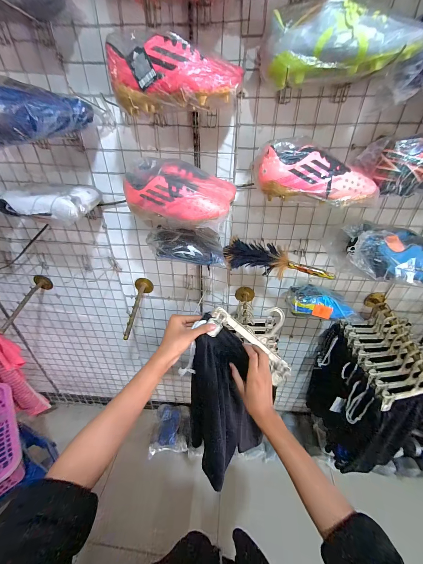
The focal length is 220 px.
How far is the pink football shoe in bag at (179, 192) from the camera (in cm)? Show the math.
Endpoints: (122, 184), (236, 195)
Actual span ≈ 28.0 cm
Span in pixels = sqrt((236 - 122)^2 + (195 - 184)^2) = 115 px
Depth = focal length * actual span / span in pixels = 220 * 28.0 / 115 = 53.6 cm
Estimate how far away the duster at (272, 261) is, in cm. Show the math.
Endpoints: (223, 254), (334, 276)
Actual span ≈ 34.5 cm
Span in pixels = sqrt((334 - 223)^2 + (276 - 254)^2) = 113 px
Depth = focal length * actual span / span in pixels = 220 * 34.5 / 113 = 67.2 cm
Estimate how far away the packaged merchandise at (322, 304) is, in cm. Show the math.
Endpoints: (286, 302), (357, 313)
Actual span ≈ 24.5 cm
Span in pixels = sqrt((357 - 286)^2 + (313 - 302)^2) = 72 px
Depth = focal length * actual span / span in pixels = 220 * 24.5 / 72 = 74.9 cm
